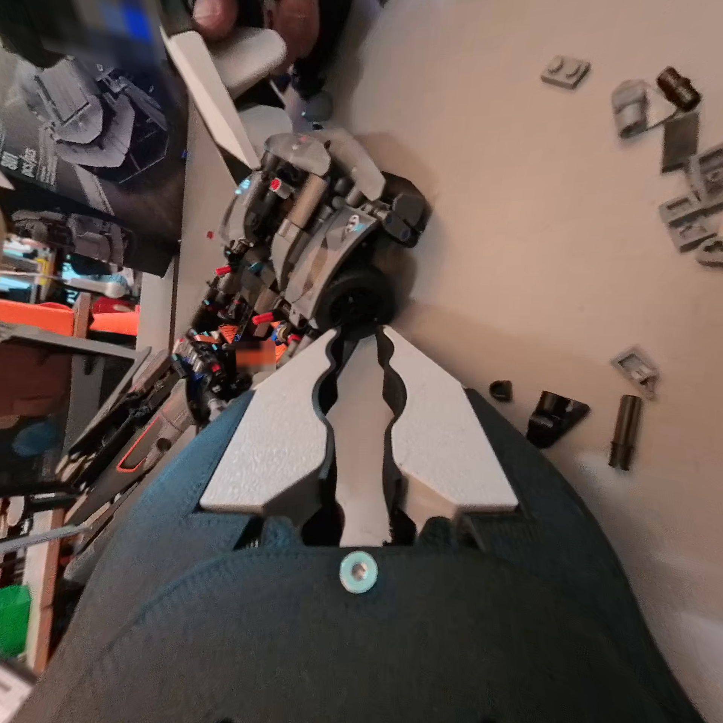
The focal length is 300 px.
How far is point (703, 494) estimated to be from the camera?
8.8cm

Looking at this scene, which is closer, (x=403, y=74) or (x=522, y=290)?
(x=522, y=290)

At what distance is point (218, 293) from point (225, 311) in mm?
14

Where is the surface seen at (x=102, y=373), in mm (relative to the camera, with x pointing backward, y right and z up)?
(-1054, -900, -41)

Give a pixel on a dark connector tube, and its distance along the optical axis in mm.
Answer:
[626, 430], 98 mm

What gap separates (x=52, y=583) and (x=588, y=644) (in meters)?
1.78

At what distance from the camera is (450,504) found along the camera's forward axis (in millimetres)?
63

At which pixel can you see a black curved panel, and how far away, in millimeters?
(555,418), 111 millimeters

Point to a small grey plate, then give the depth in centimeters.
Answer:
(565,70), 12.1 centimeters

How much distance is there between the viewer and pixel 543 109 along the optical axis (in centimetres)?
12.9

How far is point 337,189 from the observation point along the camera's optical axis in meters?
0.14

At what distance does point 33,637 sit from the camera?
1114 mm

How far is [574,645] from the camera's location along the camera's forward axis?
42 mm

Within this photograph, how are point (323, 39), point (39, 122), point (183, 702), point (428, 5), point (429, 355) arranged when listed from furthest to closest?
1. point (39, 122)
2. point (323, 39)
3. point (428, 5)
4. point (429, 355)
5. point (183, 702)

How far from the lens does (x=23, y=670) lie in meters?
0.12

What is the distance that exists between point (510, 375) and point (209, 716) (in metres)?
0.13

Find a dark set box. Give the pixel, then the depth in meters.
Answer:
(78,117), 0.356 meters

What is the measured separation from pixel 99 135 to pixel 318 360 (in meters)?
0.49

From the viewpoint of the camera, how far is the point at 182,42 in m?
0.15

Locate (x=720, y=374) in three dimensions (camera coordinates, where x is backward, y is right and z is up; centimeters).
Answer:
(-8.9, 10.5, -0.4)

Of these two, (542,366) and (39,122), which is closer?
(542,366)
